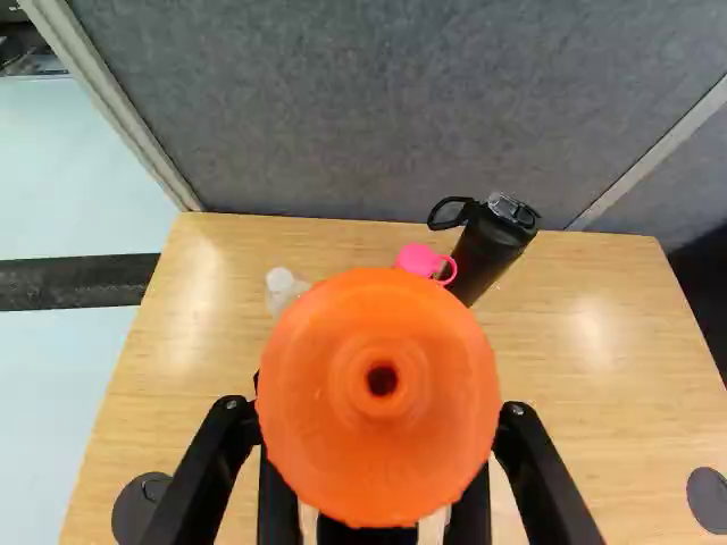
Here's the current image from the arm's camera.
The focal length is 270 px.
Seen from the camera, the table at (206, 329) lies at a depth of 18.4 inches.
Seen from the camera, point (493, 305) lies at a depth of 20.4 inches.
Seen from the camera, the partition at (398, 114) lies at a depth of 16.0 inches.
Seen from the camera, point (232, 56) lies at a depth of 13.4 inches.
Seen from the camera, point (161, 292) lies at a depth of 19.4 inches.
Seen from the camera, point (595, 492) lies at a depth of 15.5 inches.
